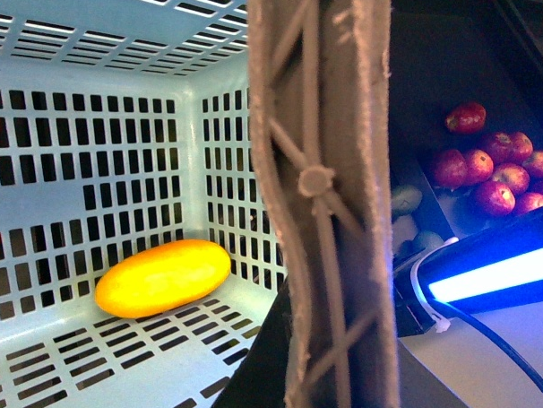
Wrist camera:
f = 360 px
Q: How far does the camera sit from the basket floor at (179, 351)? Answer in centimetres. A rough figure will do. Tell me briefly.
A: 27 cm, roughly.
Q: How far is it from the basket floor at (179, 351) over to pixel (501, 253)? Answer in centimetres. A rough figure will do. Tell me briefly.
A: roughly 24 cm
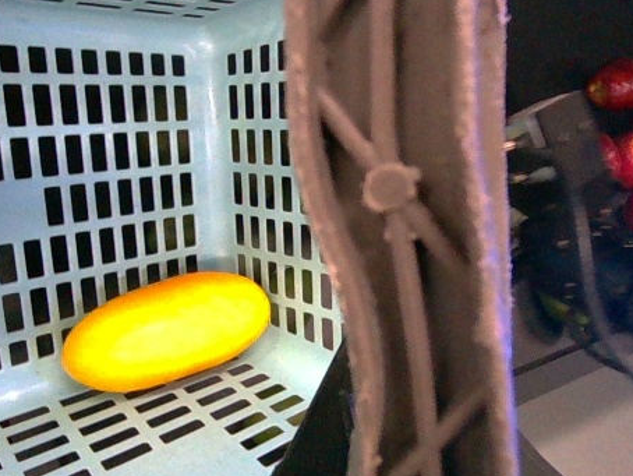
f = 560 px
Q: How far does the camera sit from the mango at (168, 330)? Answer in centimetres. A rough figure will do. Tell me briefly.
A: 30 cm, roughly.
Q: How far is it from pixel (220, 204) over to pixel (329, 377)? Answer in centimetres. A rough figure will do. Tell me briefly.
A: roughly 28 cm
